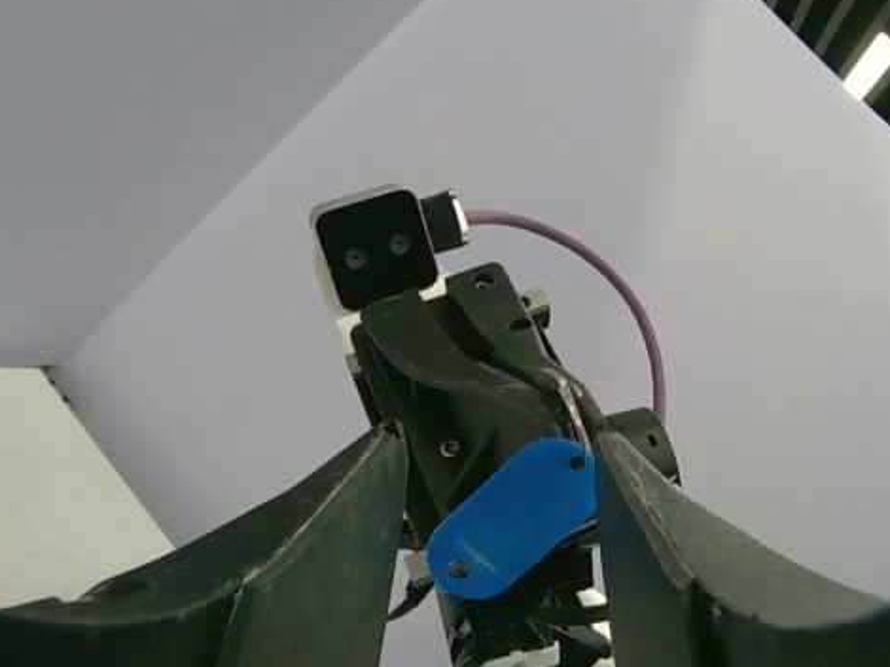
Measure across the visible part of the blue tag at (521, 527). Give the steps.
Physical size: about 2.1 cm
Edge pixels: (482, 485), (546, 555)
Size in pixels = sqrt((546 - 482)^2 + (555 - 485)^2) = 95 px
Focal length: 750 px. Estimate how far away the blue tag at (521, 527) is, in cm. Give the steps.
Depth = focal length * physical size / size in pixels = 750 * 2.1 / 95 = 16.6 cm
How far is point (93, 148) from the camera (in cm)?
72.5
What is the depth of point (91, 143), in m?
0.72
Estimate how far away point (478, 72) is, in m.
0.90
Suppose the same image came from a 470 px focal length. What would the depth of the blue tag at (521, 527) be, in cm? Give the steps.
Depth = focal length * physical size / size in pixels = 470 * 2.1 / 95 = 10.4 cm
